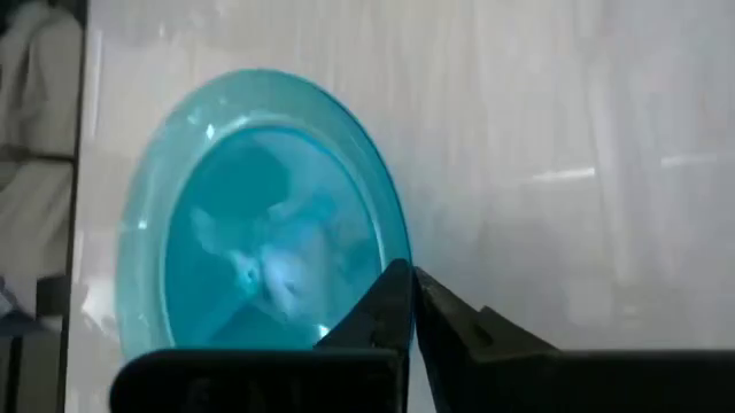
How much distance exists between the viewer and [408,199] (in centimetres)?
15.0

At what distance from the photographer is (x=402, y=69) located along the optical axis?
0.156m

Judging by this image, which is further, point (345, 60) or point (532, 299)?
point (345, 60)

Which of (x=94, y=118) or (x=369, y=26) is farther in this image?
(x=94, y=118)

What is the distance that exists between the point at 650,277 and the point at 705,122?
52 mm

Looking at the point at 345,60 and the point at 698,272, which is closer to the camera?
the point at 698,272

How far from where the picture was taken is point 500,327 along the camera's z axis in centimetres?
6.5

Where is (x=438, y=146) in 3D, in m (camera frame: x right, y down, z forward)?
(0.027, -0.025, 0.148)

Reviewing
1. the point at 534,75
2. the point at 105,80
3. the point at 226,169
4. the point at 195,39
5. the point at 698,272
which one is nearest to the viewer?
the point at 698,272

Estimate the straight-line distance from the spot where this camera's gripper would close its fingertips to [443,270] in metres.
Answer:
0.039

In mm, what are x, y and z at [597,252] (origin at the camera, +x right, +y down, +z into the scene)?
(77, 15, 124)

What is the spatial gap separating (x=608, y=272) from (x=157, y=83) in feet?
0.778

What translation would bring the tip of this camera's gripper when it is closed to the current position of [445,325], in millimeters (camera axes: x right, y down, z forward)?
(4, 4, -38)

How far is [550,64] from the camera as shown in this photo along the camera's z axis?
0.135 m

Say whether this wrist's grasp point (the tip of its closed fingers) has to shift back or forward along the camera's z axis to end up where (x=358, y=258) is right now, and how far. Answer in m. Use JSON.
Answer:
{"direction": "forward", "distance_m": 0.035}

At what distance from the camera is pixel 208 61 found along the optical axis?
0.197 metres

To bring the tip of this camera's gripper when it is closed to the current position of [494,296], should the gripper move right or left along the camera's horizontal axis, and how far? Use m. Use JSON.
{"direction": "right", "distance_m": 0.035}

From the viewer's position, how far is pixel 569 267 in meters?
0.127

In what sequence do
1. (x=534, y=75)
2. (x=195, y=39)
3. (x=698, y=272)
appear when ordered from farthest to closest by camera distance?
(x=195, y=39)
(x=534, y=75)
(x=698, y=272)

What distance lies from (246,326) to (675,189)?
0.164 meters

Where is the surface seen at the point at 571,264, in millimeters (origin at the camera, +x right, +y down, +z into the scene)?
(70, 19, 127)

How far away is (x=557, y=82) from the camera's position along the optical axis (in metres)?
0.133

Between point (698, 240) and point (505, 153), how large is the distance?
0.211ft

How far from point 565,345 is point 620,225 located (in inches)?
1.75

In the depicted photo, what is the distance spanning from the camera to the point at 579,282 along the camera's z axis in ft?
0.412

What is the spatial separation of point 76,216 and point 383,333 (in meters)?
0.248

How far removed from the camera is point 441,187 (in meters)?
0.146
